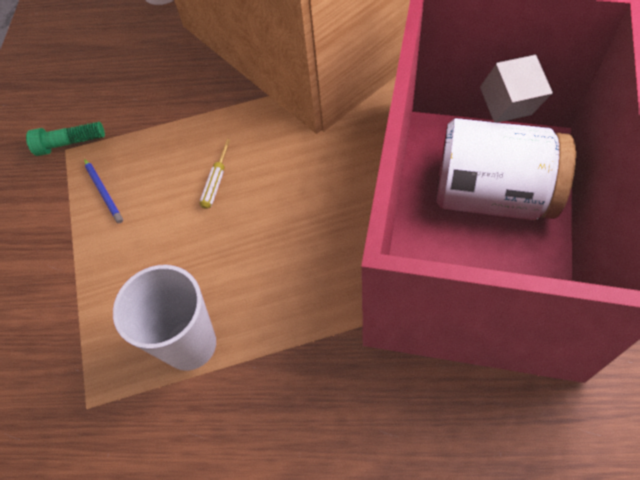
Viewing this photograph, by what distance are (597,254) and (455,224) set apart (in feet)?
0.474

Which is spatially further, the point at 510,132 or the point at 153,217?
the point at 153,217

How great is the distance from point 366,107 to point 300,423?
14.62 inches

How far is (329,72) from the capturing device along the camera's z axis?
1.974ft

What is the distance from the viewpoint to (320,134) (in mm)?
668

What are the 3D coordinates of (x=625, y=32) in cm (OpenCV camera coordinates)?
(26.6, -18.1, 50.0)

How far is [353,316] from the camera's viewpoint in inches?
21.93

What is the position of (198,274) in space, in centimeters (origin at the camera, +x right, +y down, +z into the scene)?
(-12.5, 3.6, 59.1)

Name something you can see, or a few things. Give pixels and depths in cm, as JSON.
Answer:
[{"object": "pen", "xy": [103, 192], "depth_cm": 64.0}, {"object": "cup", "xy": [164, 316], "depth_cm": 53.8}]

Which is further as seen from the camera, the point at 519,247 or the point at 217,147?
the point at 217,147

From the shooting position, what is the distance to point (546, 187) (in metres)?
0.523

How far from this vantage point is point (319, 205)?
24.46 inches

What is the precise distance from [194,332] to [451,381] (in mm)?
234

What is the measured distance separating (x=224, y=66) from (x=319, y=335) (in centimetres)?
38.3

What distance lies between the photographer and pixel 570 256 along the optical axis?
568 mm

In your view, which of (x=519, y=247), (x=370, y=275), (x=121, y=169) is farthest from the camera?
(x=121, y=169)

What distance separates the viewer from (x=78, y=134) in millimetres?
667

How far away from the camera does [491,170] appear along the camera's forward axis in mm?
528
